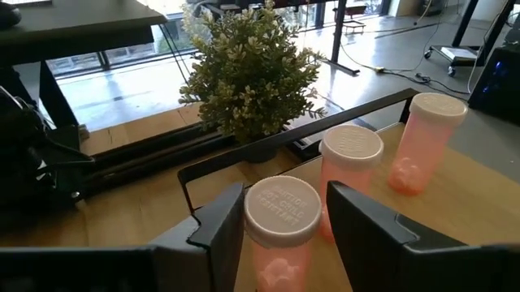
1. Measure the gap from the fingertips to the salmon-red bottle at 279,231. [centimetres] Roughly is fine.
3
